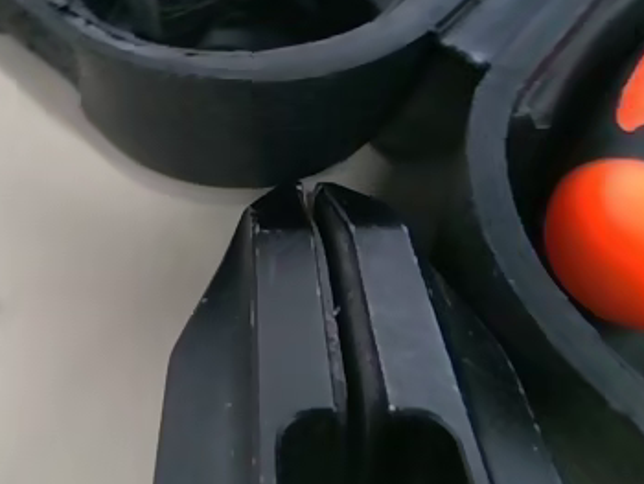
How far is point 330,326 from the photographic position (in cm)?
6.7

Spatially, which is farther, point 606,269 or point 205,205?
point 205,205

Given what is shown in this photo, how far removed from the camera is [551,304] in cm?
6.8

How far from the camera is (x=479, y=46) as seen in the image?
7.9 cm

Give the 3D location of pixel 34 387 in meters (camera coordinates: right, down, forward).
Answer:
(-0.035, 0.017, 0.086)

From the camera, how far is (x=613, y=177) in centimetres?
7.8

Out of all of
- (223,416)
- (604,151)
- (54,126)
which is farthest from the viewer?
(54,126)

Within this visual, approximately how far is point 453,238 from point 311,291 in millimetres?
17

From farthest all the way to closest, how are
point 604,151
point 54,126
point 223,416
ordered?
point 54,126
point 604,151
point 223,416

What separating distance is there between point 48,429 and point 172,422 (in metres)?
0.031

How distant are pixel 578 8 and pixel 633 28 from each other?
0.012m

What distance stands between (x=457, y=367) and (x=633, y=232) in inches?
0.94

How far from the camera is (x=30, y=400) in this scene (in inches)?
3.36

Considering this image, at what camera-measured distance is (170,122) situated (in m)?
0.082

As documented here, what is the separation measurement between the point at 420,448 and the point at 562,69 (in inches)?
1.80

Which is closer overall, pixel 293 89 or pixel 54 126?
pixel 293 89

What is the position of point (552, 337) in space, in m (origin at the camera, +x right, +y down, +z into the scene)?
(0.020, 0.008, 0.067)

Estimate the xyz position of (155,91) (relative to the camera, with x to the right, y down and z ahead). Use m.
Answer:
(-0.018, -0.016, 0.077)

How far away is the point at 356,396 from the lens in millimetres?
63

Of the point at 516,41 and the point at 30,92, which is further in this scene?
the point at 30,92

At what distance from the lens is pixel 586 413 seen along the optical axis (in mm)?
68

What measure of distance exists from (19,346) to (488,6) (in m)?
0.069

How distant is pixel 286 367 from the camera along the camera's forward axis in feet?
0.203
